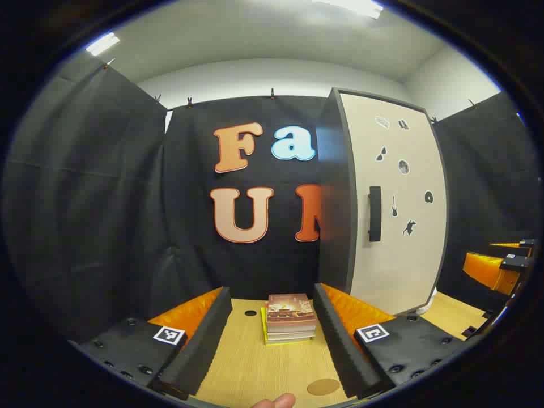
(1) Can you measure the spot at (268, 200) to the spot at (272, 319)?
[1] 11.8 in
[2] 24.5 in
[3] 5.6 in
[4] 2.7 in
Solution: [2]
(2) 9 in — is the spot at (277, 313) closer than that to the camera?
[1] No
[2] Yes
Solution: [1]
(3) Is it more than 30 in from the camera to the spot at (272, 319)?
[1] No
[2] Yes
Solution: [1]
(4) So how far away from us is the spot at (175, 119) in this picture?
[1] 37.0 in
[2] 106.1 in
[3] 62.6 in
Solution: [1]
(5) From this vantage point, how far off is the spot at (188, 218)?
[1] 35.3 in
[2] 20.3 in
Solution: [1]
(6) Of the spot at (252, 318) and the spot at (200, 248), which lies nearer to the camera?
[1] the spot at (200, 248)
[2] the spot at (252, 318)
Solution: [2]
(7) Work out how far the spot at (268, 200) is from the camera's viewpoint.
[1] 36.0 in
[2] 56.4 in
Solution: [1]
